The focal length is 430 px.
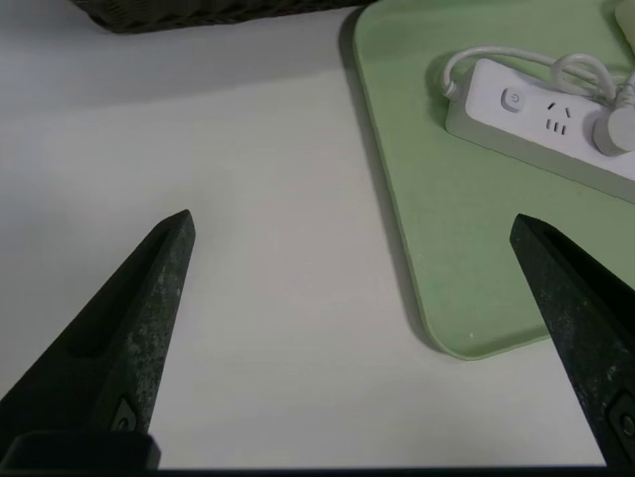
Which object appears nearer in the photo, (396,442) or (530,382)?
(396,442)

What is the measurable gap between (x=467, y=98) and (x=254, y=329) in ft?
0.698

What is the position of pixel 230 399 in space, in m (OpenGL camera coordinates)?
(-0.055, -0.101, -0.268)

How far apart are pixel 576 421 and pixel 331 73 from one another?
310mm

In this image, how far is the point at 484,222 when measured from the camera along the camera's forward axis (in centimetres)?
31.5

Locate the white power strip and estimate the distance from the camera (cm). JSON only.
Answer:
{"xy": [591, 152], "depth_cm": 30.1}

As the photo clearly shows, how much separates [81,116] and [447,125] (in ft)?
0.834

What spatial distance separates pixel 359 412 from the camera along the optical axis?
28.0 cm

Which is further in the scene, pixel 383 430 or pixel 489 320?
pixel 489 320

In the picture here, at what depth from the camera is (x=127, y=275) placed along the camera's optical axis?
94mm

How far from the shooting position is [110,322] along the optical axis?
0.271ft

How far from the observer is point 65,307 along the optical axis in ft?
0.854

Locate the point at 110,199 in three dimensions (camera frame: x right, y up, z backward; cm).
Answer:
(-13.3, 2.5, -27.4)

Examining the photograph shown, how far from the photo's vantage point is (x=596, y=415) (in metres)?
0.085

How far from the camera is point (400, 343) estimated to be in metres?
0.292

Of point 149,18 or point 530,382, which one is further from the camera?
point 530,382

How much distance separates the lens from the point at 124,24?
0.275m

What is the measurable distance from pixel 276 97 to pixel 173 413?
22.0cm
